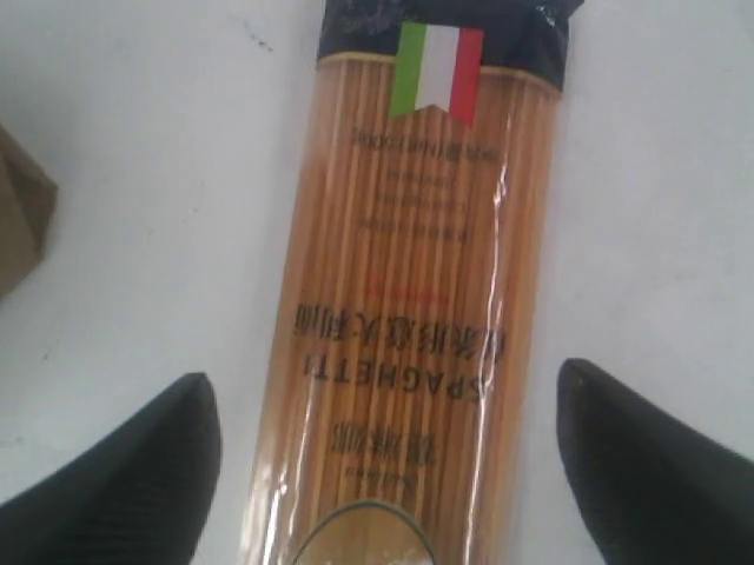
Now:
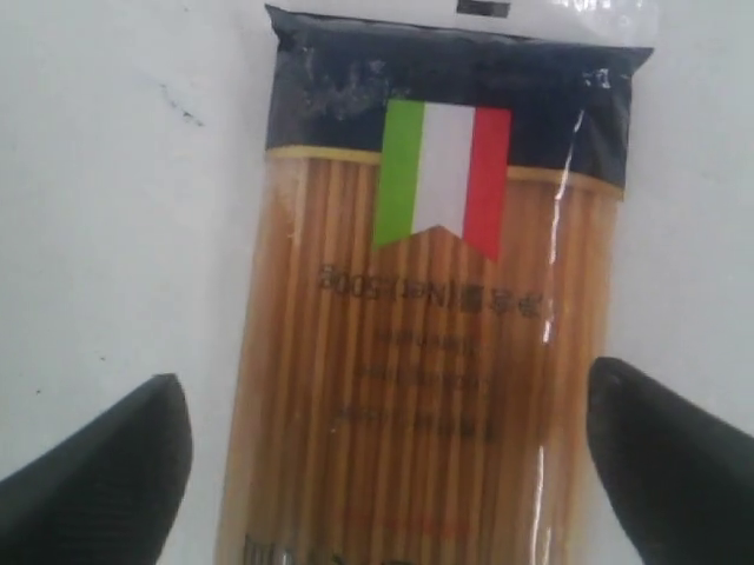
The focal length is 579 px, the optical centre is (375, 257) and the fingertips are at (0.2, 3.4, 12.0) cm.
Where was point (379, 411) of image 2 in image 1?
[390, 222]
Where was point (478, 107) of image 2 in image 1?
[462, 27]
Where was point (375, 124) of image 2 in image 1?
[393, 37]
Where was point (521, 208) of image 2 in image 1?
[489, 95]
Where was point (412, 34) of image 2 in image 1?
out of view
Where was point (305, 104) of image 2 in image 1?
[347, 24]
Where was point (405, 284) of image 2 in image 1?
[409, 142]
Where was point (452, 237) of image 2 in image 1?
[442, 112]
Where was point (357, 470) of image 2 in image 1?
[374, 258]
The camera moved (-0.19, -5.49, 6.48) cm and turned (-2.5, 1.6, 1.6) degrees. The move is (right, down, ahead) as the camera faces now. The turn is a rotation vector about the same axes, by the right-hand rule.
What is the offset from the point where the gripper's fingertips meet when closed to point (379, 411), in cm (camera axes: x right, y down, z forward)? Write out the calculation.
Same point in image 1: (390, 222)
Lens distortion: small
Corrected for the turn = (390, 222) rotated by (2.5, -1.6, -1.6) degrees = (373, 196)
Shift in y = 196 − 411 = -215 px
Pixels from centre = 196 − 257 = -61 px
Depth = (focal length × move down − pixels from centre × move ahead) / shift = (579 × (-5.49) − (-61) × 6.48) / (-215) = (-3178.71 − (-395.28)) / (-215) = -2783.43 / (-215) = 12.9 cm
Right of the camera = (x − centre x) × depth / focal length = (379 − 375) × 12.9 / 579 = 0.1 cm
Down from the camera = (y − centre y) × depth / focal length = (411 − 257) × 12.9 / 579 = 3.4 cm
From the fingertips = (right, down, depth) − fingertips = (0.1, 3.4, 12.9) − (0.2, 3.4, 12.0) = (-0.1, 0.0, 0.9) cm
Would the fingertips close on that exact spot? maybe
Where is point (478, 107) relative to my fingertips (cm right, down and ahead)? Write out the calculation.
Same point in image 1: (462, 27)
Lens distortion: small
Corrected for the turn = (462, 27) rotated by (2.5, -1.6, -1.6) degrees = (440, -4)
Shift in y = -4 − 107 = -111 px
Pixels from centre = -4 − 257 = -261 px
Depth = (focal length × move down − pixels from centre × move ahead) / shift = (579 × (-5.49) − (-261) × 6.48) / (-111) = (-3178.71 − (-1691.28)) / (-111) = -1487.43 / (-111) = 13.4 cm
Right of the camera = (x − centre x) × depth / focal length = (478 − 375) × 13.4 / 579 = 2.4 cm
Down from the camera = (y − centre y) × depth / focal length = (107 − 257) × 13.4 / 579 = -3.5 cm
From the fingertips = (right, down, depth) − fingertips = (2.4, -3.5, 13.4) − (0.2, 3.4, 12.0) = (2.2, -6.9, 1.4) cm
Would the fingertips close on that exact spot? no
